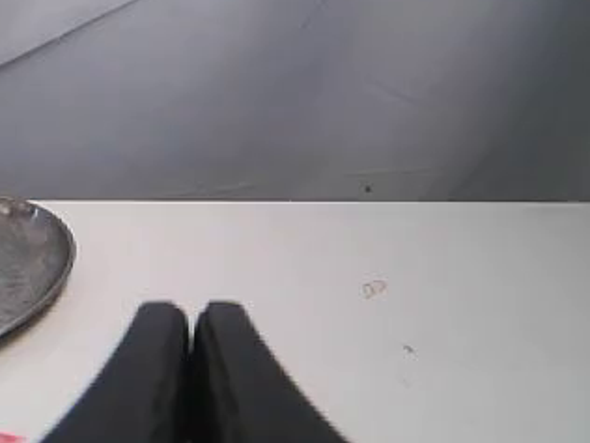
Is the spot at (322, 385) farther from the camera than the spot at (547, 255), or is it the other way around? the spot at (547, 255)
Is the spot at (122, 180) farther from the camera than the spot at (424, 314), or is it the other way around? the spot at (122, 180)
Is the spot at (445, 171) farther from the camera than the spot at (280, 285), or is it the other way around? the spot at (445, 171)
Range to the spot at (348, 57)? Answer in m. 0.947 m
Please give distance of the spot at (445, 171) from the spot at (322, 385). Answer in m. 0.538 m
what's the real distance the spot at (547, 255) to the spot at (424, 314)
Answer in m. 0.124 m
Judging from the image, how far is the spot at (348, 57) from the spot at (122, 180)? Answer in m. 0.279 m
